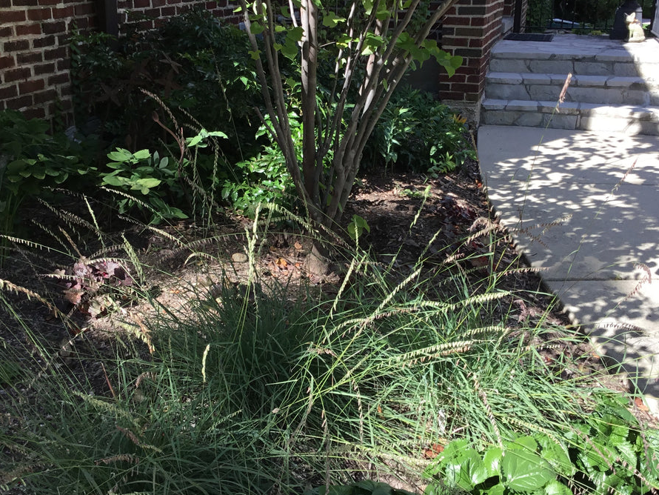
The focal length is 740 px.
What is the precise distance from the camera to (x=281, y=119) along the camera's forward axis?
144 inches

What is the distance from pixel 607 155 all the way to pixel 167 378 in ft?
17.8

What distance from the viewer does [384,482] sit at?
2463mm

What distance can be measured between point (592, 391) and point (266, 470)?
1.16m

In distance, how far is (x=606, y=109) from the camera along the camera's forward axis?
790 centimetres

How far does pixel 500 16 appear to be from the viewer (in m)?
9.14

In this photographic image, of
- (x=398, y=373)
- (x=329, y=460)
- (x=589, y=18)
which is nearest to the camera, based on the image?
(x=329, y=460)

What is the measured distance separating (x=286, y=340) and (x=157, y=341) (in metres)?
0.51

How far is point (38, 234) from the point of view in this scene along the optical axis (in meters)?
3.99

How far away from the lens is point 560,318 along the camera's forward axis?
384cm

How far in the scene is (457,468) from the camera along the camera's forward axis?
7.44 ft

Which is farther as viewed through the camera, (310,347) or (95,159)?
(95,159)

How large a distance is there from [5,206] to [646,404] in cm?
298

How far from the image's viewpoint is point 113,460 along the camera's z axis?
2.04 meters

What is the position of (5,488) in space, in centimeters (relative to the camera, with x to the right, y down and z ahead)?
(-80, 60, 185)

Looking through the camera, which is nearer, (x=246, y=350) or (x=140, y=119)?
(x=246, y=350)

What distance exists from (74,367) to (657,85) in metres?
7.41

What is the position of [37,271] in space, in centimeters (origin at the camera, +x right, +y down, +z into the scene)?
(-143, 12, 364)

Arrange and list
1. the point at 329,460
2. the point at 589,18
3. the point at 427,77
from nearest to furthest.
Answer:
the point at 329,460, the point at 427,77, the point at 589,18

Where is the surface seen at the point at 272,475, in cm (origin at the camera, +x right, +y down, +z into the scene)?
(-17, 69, 227)

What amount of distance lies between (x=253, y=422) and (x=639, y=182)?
15.4ft

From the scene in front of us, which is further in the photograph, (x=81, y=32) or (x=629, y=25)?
(x=629, y=25)

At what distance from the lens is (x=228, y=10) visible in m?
7.24
